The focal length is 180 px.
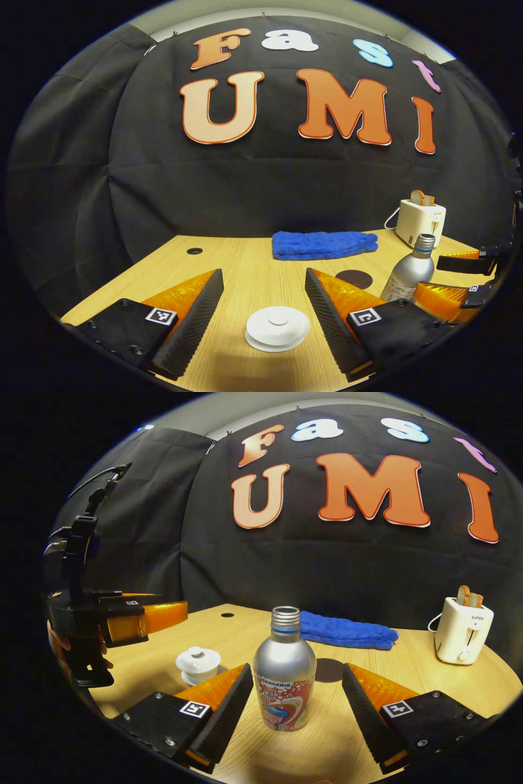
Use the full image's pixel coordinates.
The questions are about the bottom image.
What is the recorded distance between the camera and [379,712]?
0.06 m

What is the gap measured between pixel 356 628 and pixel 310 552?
0.993 ft

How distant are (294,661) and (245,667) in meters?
0.04

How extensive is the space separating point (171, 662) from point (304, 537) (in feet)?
1.80

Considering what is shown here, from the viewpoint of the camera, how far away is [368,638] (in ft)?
1.23

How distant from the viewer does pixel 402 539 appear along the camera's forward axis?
1.159 feet

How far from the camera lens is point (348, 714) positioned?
0.17 meters

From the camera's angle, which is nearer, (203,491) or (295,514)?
(295,514)

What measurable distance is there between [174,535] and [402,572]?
40.74 inches

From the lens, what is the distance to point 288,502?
0.53 meters

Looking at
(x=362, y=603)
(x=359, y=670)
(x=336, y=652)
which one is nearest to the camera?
(x=359, y=670)

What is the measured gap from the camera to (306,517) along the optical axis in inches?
20.00

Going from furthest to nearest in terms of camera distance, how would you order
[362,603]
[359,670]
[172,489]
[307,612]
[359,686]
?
1. [172,489]
2. [307,612]
3. [362,603]
4. [359,670]
5. [359,686]

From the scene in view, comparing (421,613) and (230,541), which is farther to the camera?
(230,541)

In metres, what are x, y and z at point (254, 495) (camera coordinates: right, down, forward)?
(-0.045, -0.411, 0.613)

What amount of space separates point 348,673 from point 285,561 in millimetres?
518

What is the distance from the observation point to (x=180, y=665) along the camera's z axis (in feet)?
0.83

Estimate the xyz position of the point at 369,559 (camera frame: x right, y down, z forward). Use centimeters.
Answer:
(30.7, -9.8, 43.0)

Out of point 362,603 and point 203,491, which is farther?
point 203,491

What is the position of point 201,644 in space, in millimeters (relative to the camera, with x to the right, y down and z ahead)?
(-161, 163, 419)

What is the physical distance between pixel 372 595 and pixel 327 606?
6.18 inches

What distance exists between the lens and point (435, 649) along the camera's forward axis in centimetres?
26.5

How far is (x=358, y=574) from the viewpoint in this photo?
46.6 centimetres
